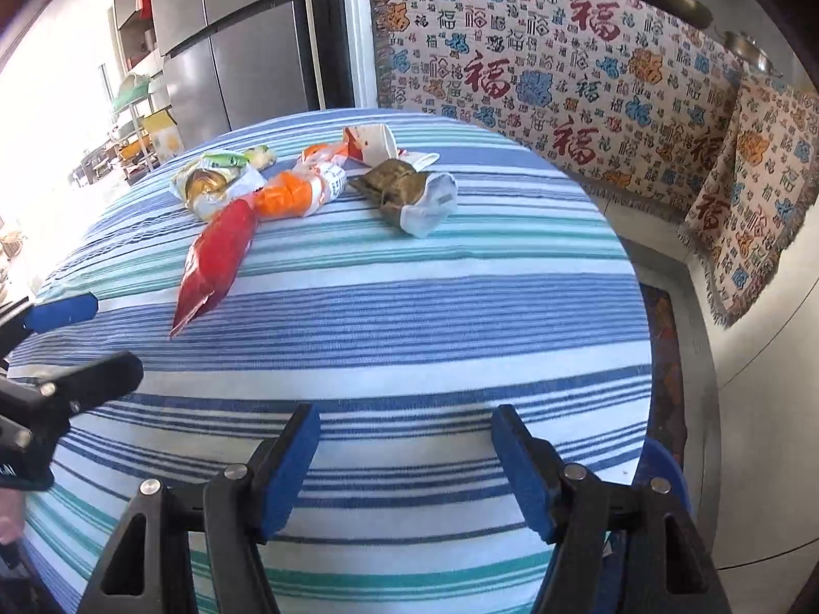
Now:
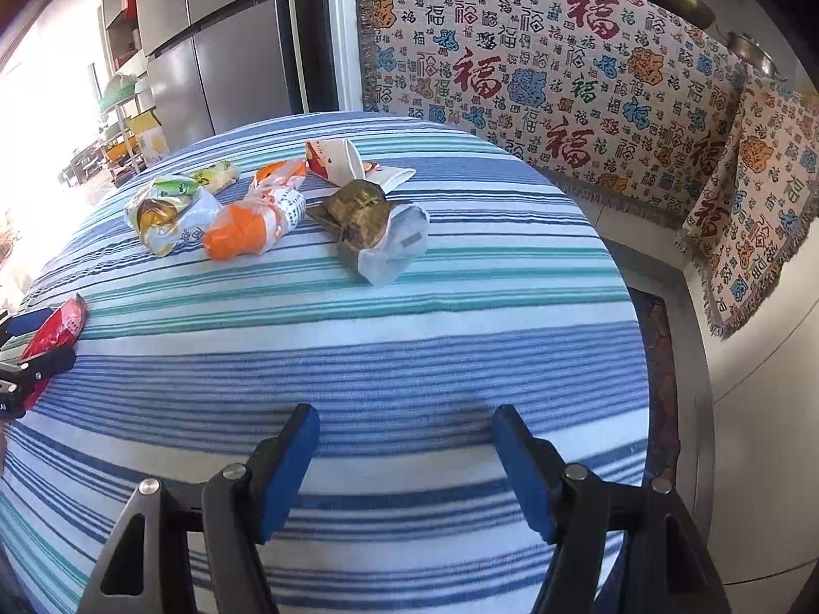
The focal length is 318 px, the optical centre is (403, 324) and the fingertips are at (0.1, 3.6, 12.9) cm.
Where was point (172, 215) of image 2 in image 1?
[221, 185]
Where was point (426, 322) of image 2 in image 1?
[457, 266]
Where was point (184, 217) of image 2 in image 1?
[232, 187]
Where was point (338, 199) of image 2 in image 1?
[377, 172]
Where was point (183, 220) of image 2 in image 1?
[231, 189]
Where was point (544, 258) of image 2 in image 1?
[554, 224]
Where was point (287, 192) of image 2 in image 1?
[331, 166]
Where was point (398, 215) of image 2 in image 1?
[433, 180]
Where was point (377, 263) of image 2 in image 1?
[417, 216]
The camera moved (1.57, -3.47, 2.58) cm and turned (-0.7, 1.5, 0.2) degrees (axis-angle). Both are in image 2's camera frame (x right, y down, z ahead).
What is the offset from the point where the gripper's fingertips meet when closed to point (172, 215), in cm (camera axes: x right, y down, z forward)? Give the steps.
Match in image 1: (221, 185)
Lens distortion: too large to triangulate
Depth ~ 17.4 cm
Right of the camera ~ -16.6 cm
Down from the camera ~ -7.8 cm
Offset = (right, down, depth) - fingertips = (-16.6, -7.8, 17.4) - (0.1, 3.6, 12.9) = (-16.7, -11.4, 4.5) cm
Between the fingers? no
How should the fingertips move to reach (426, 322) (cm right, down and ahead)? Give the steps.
Match in image 1: (457, 266)
Lens distortion: small
Without the rotation = (457, 266) rotated by (0.7, -1.5, -0.2) degrees = (448, 262)
Parallax in y = 262 - 322 = -60 px
Pixels from centre = 262 - 324 = -62 px
Depth = (focal length * move down - pixels from centre * move ahead) / parallax = (318 * (-3.47) - (-62) * 2.58) / (-60) = (-1103.46 - (-159.96)) / (-60) = -943.5 / (-60) = 15.7 cm
Right of the camera = (x - centre x) * depth / focal length = (426 - 403) * 15.7 / 318 = 1.1 cm
Down from the camera = (y - centre y) * depth / focal length = (322 - 324) * 15.7 / 318 = -0.1 cm
Offset = (right, down, depth) - fingertips = (1.1, -0.1, 15.7) - (0.1, 3.6, 12.9) = (1.0, -3.7, 2.8) cm
Between the fingers? no
